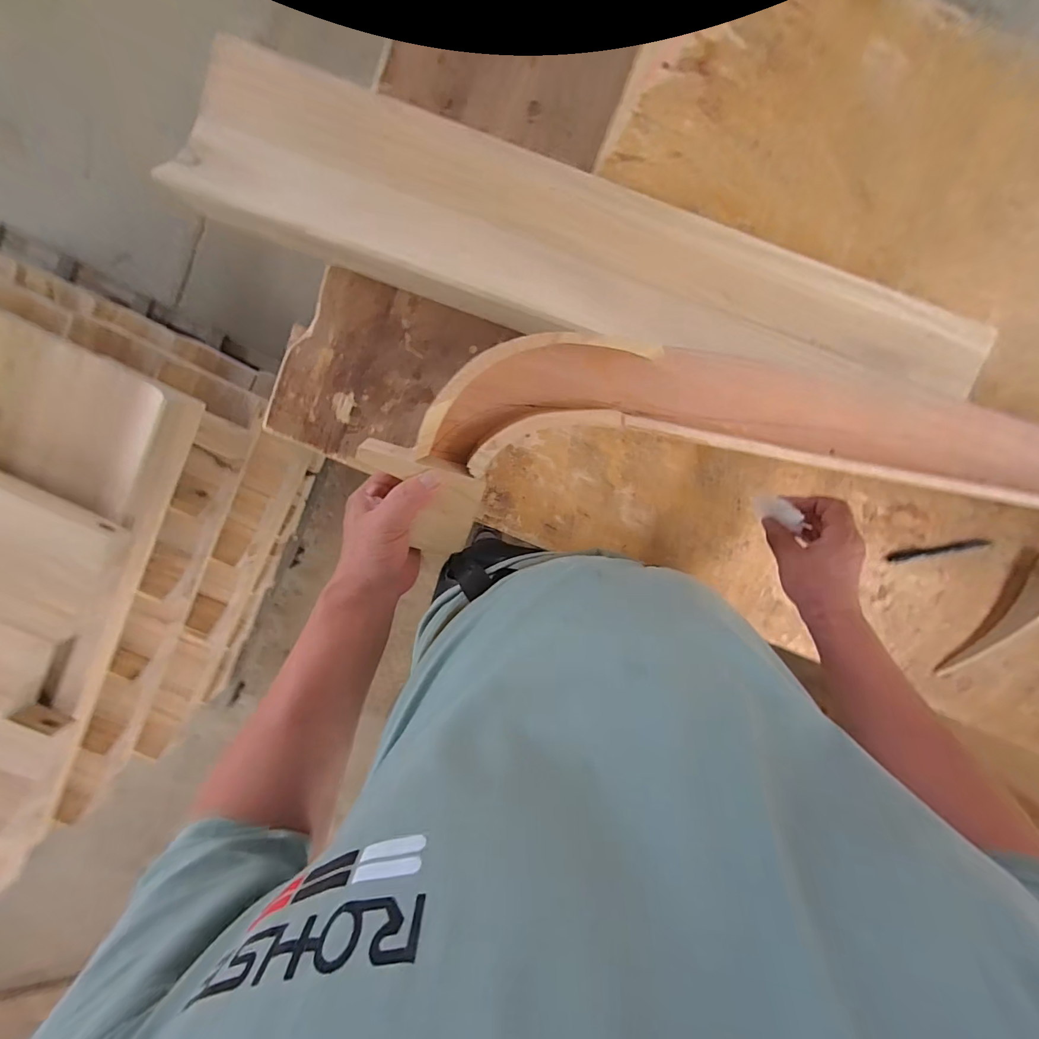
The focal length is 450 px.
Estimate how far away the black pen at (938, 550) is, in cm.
60.0
